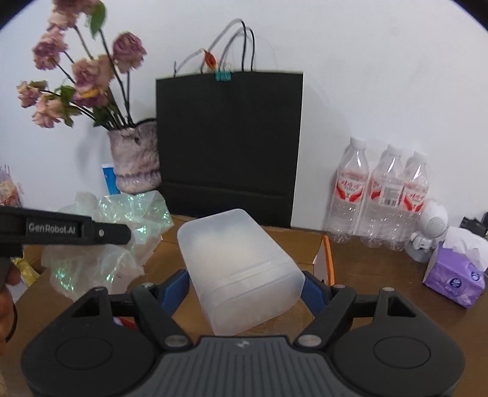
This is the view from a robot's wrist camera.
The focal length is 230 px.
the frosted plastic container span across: 5.5 cm.
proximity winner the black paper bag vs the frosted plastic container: The frosted plastic container.
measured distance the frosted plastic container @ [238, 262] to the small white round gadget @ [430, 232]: 48.0 cm.
